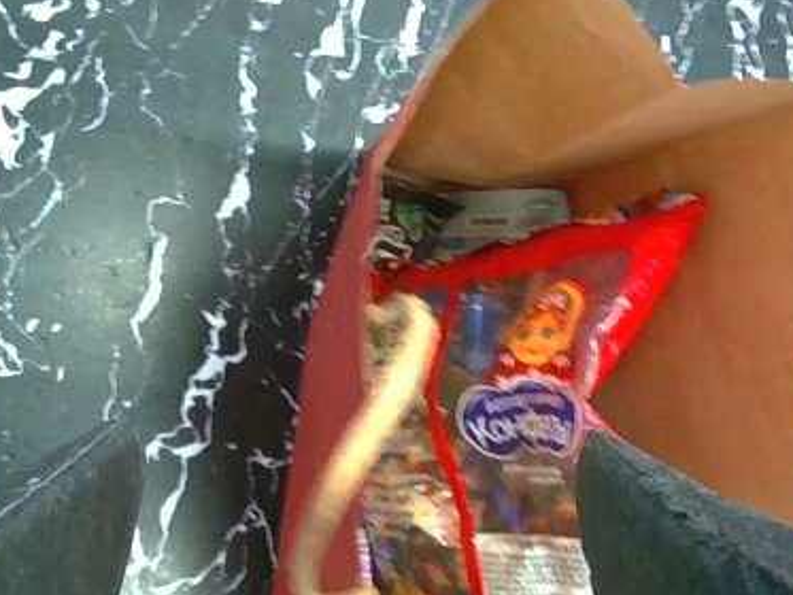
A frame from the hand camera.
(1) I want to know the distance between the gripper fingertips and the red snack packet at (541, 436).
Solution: 8.0 in
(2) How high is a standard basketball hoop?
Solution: A standard basketball hoop is about 3.05 metres (10 feet) high.
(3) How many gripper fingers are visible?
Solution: Two
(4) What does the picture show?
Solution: An open paper bag with a pale handle holds a clear, red-edged packet with a doll picture on it, with other packaging behind it.
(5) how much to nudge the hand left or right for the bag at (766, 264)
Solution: right 5.8 in
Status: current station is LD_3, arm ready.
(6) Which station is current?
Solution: The current station is LD_3.
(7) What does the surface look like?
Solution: Black marble pattern with white veins
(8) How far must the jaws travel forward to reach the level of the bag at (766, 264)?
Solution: 5.3 in
